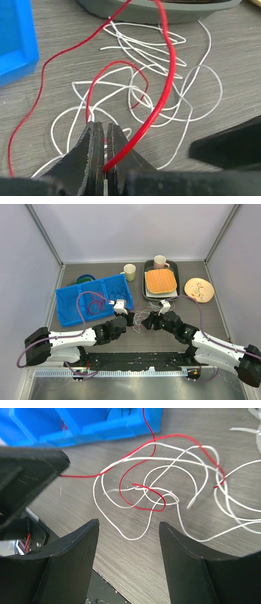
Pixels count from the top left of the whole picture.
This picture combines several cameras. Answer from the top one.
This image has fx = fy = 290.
Question: What's the depth to the surface at column 212, row 103 in centimetres? No need to be exact.
Answer: 39

Question: What's the depth to the shiny blue plastic bin at pixel column 15, row 15 in centimetres? No need to be exact.
Answer: 22

Question: What's the depth to the surface at column 106, row 5 in centimetres? No need to be exact.
Answer: 32

